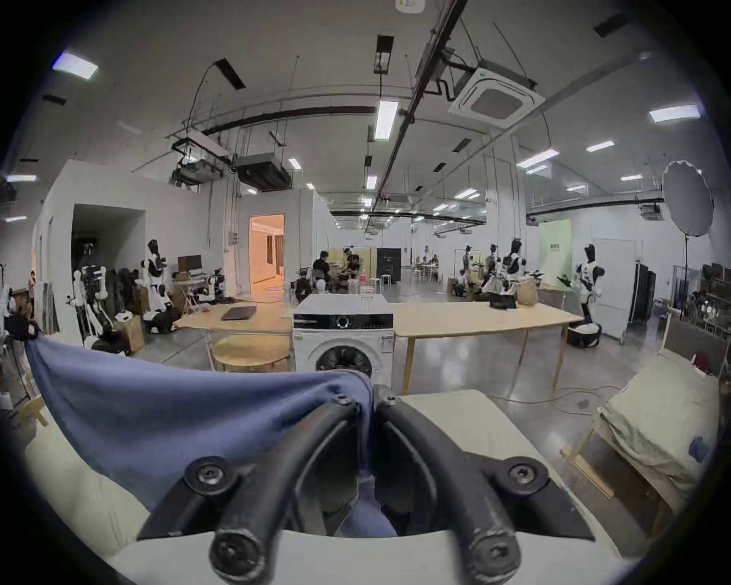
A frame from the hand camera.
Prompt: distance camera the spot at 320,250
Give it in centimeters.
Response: 678.5 cm

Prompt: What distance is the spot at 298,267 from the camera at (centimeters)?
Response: 595.8 cm

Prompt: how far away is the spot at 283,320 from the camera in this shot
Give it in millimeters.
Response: 1392 mm

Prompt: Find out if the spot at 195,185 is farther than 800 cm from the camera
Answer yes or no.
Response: No

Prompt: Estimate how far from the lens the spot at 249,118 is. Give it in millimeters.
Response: 2627 mm

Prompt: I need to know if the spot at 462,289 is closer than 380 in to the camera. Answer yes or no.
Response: Yes

